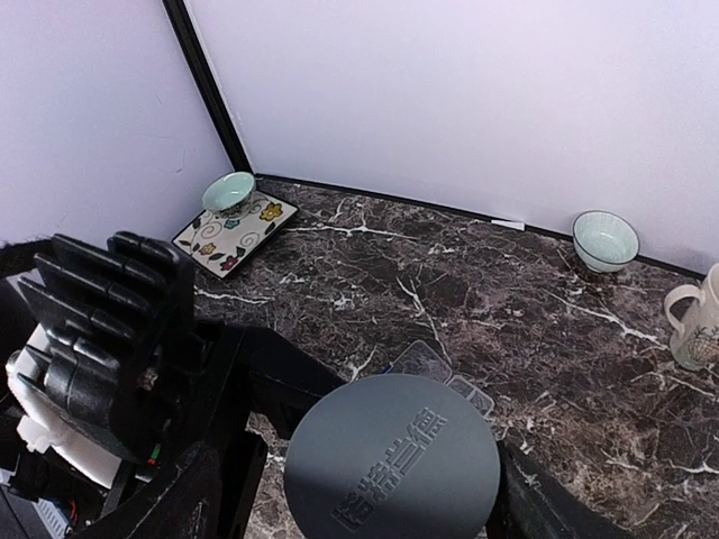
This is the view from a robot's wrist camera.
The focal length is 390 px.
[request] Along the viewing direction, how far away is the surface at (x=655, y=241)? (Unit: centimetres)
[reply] The camera is 50.5 cm from the surface at (x=655, y=241).
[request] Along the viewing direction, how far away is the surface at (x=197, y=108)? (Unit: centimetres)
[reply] The camera is 75.9 cm from the surface at (x=197, y=108).
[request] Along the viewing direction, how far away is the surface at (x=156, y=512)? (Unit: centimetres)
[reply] The camera is 6.1 cm from the surface at (x=156, y=512).
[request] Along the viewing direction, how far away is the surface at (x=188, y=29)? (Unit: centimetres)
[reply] The camera is 63.9 cm from the surface at (x=188, y=29).
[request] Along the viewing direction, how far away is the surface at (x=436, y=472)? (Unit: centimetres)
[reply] The camera is 7.8 cm from the surface at (x=436, y=472).
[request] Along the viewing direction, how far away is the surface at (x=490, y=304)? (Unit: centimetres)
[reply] The camera is 53.0 cm from the surface at (x=490, y=304).
